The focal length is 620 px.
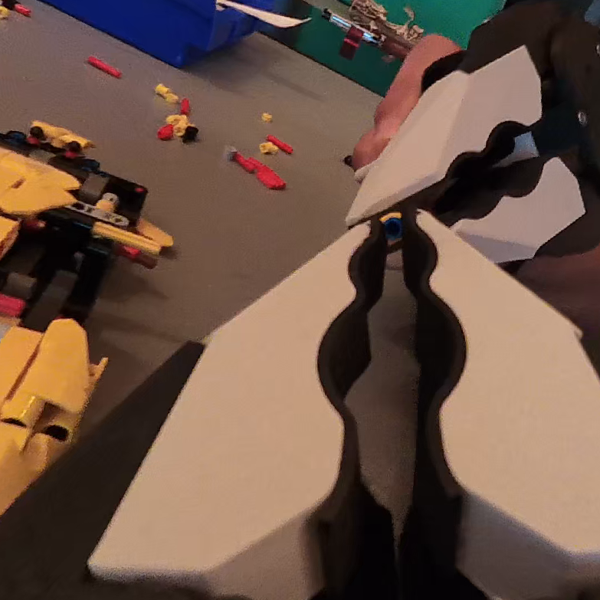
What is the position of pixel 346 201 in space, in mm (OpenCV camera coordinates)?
(38, -74, 456)

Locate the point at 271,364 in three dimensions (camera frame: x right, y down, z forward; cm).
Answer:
(-0.3, 0.9, 9.3)

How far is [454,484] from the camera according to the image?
71 mm

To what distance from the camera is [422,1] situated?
133.7 centimetres

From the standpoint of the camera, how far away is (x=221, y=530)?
7.1 cm

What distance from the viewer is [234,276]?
0.321 metres

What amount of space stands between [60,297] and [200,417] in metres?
0.177

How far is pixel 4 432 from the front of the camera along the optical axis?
0.489 ft

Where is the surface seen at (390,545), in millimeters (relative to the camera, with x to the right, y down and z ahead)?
(33, 86, 217)

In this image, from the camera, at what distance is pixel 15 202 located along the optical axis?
0.185 metres

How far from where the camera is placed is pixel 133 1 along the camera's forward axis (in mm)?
518

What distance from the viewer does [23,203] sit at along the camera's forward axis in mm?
186

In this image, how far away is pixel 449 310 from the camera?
10.0 centimetres
